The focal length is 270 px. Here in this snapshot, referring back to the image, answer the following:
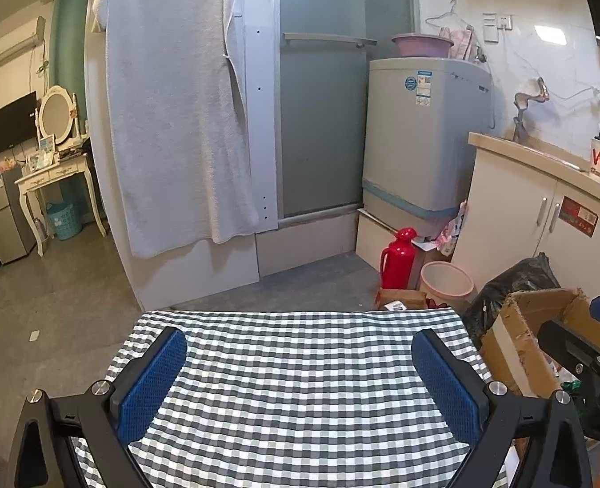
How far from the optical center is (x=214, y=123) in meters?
0.889

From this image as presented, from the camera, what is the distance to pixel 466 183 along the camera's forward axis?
1019 millimetres

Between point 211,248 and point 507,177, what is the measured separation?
122.3cm

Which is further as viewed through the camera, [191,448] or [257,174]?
[257,174]

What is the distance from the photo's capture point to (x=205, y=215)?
1.054 metres

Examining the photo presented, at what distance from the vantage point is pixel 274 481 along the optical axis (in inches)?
8.32

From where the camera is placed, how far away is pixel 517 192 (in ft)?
2.390

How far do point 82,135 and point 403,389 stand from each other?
8.697 feet

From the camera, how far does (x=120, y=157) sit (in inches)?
29.84

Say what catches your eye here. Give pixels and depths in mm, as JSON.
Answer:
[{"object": "grey-and-white checked cloth", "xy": [296, 374], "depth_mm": 348}]

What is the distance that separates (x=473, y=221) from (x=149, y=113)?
127.0 centimetres

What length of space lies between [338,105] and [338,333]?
110.0 cm

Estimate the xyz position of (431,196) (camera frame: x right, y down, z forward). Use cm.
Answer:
(52.8, -19.2, 100.4)

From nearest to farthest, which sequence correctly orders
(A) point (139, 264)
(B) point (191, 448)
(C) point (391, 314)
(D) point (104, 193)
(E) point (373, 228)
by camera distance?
1. (B) point (191, 448)
2. (C) point (391, 314)
3. (D) point (104, 193)
4. (A) point (139, 264)
5. (E) point (373, 228)

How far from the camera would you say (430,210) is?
103.4cm

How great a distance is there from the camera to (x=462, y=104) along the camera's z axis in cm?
84.0

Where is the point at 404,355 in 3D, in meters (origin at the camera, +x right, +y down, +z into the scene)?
(0.154, 0.162, 0.359)

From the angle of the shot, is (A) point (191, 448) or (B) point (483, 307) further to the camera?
(B) point (483, 307)
